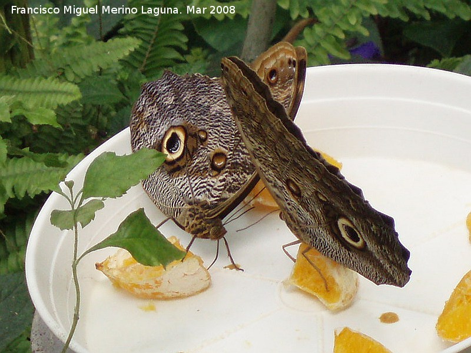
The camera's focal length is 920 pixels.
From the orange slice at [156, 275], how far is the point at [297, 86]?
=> 128 mm
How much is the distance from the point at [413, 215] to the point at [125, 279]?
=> 171 mm
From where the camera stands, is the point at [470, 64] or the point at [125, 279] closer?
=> the point at [125, 279]
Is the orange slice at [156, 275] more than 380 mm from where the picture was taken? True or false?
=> true
